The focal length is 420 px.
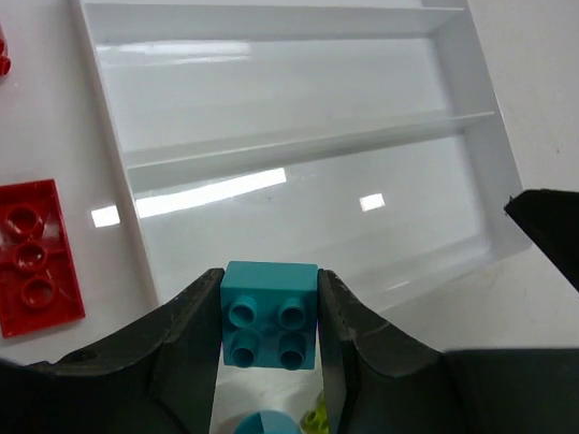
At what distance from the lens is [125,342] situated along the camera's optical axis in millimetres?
82

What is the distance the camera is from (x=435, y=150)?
1.044ft

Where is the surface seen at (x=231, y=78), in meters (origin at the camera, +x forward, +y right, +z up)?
(0.257, -0.035, 0.083)

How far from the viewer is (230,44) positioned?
0.856 feet

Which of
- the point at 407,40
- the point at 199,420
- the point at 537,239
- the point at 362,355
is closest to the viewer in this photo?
the point at 362,355

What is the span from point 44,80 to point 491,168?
0.298m

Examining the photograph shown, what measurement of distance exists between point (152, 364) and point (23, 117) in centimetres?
19.0

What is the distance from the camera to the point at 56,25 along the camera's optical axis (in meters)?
0.221

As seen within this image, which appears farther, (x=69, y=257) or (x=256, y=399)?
(x=256, y=399)

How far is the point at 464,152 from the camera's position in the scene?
1.083 feet

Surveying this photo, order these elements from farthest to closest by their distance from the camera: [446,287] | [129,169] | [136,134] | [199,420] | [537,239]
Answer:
[446,287] > [136,134] > [129,169] > [537,239] > [199,420]

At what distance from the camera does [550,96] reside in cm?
39.6

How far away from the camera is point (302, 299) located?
130mm

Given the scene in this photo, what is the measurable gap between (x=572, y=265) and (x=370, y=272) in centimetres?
13.0

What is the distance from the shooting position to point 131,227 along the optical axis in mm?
216

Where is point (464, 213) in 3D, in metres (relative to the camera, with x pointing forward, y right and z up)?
(0.320, 0.134, 0.003)

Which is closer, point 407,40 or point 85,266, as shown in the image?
point 85,266

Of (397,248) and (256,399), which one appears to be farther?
(397,248)

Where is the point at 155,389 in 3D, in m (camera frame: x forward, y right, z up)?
(0.067, -0.022, -0.028)

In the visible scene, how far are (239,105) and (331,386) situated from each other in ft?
0.641

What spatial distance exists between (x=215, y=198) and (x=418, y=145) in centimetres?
16.1

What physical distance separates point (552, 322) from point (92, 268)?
35.3 centimetres

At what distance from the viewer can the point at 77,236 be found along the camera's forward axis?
208 millimetres
